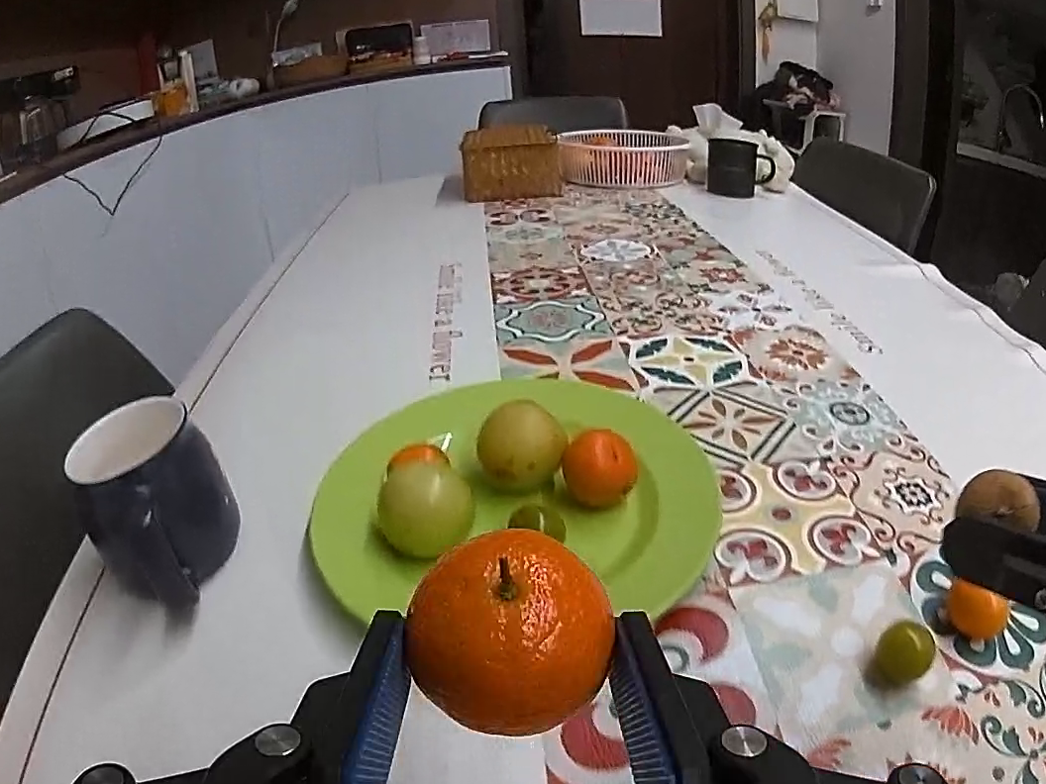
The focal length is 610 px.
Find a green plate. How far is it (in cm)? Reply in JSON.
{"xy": [651, 543], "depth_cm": 29.5}
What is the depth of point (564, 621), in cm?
10.3
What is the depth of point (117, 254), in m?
1.018
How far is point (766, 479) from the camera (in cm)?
34.4
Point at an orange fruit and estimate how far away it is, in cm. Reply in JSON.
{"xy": [507, 624], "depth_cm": 9.9}
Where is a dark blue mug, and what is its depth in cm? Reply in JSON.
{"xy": [156, 503], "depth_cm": 26.7}
